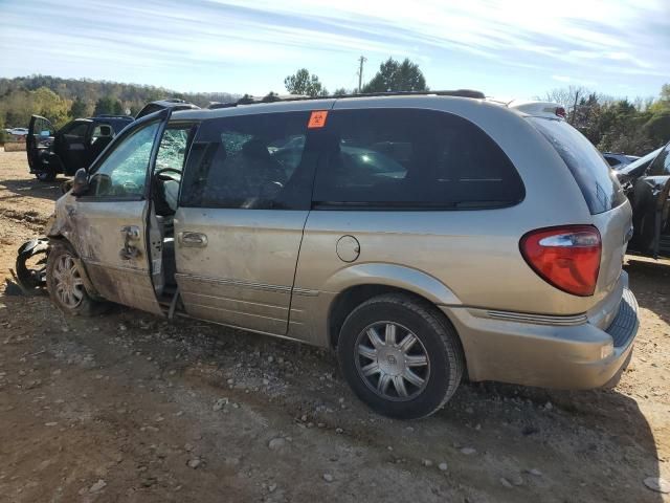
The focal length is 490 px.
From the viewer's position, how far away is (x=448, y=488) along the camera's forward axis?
248 centimetres

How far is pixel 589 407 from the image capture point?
324 cm

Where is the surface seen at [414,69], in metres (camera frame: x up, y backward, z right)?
(27.96, -75.94, 12.17)

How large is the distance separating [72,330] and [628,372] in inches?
182

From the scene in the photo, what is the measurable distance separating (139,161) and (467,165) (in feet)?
8.83

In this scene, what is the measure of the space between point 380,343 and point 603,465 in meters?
1.36

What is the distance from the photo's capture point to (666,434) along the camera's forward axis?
117 inches

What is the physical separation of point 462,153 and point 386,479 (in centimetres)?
177

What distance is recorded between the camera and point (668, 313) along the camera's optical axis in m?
5.00

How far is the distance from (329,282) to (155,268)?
164 centimetres

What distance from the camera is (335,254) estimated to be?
298 cm

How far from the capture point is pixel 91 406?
10.6 feet

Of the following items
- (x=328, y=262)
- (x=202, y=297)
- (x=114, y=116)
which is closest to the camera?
(x=328, y=262)

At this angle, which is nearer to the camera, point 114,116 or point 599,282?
point 599,282

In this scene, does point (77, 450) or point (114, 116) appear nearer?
point (77, 450)

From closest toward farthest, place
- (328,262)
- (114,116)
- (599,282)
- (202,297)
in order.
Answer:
(599,282) < (328,262) < (202,297) < (114,116)

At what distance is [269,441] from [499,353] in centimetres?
139

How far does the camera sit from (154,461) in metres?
2.68

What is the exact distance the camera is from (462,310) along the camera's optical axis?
264 centimetres

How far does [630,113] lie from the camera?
35.8 m

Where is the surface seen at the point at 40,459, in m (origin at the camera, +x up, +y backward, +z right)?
(-1.13, -2.68, -1.60)

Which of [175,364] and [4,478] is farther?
[175,364]

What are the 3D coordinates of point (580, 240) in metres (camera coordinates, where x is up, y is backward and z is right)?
(0.05, -2.41, 1.20)
